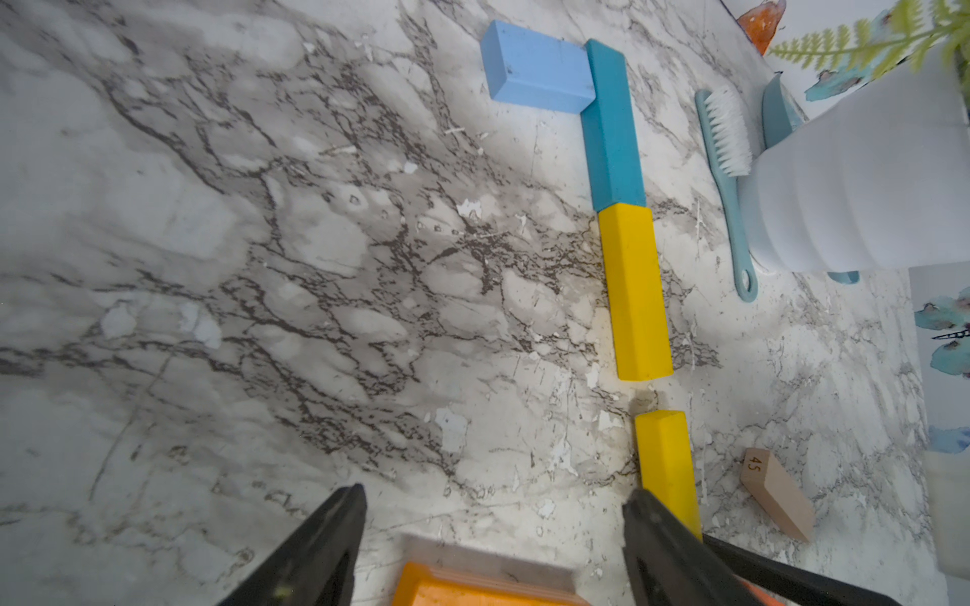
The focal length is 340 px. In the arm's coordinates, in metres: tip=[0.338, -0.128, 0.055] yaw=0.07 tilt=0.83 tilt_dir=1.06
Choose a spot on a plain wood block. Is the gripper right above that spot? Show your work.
Plain wood block: at (776, 493)
Going straight down, the gripper lands at: (432, 468)
Offset right in the picture ≈ 0.241 m
Offset up in the picture ≈ -0.041 m
Picture right, in the arm's axes = (cos(yaw), sin(yaw)) = (cos(0.07), sin(0.07)) = (0.998, 0.070)
Picture up, in the arm's axes = (-sin(yaw), cos(yaw)) = (-0.070, 0.998)
Move = offset right · picture right + offset up · picture up = 0.241 · (0.998, 0.070) + (-0.041) · (-0.070, 0.998) = (0.243, -0.024) m
New position = tip + move = (0.338, -0.128) + (0.243, -0.024) = (0.581, -0.152) m
Distance to move = √(0.243² + (-0.024)²) = 0.244 m
Lined up (within 0.02 m)? 0.244 ≥ 0.02, so no
